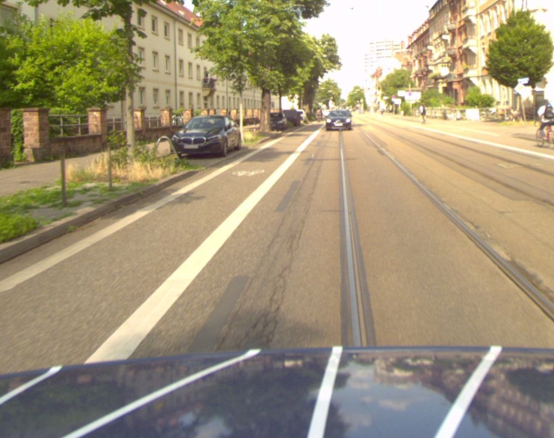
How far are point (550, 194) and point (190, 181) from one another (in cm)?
825

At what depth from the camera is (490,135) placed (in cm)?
2465

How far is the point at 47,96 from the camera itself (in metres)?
20.6

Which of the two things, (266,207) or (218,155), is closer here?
(266,207)

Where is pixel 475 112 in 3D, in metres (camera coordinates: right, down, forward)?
(19.55, -10.14, 42.81)

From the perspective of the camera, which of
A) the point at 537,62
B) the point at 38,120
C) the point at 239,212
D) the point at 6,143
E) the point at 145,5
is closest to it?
the point at 239,212

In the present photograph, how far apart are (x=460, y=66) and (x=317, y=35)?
21.0 m

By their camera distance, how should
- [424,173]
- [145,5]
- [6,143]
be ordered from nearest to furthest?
[145,5] < [424,173] < [6,143]

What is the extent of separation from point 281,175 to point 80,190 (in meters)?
4.51

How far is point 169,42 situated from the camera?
40.5m

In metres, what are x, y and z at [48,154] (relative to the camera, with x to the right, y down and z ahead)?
(-6.73, -2.03, 15.03)

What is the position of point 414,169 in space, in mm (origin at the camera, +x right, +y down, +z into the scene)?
(3826, -1332, 12549)

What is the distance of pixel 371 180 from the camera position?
11075 millimetres

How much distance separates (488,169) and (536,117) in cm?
3343

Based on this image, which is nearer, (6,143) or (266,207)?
(266,207)

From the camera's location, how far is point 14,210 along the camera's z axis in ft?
28.6

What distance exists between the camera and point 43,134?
14743 millimetres

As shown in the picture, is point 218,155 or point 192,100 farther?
point 192,100

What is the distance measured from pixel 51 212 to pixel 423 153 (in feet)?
39.6

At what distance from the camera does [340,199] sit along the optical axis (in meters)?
9.09

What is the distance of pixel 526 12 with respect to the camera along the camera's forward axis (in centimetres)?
3160

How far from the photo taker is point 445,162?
13.9 meters

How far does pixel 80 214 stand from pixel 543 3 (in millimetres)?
41108
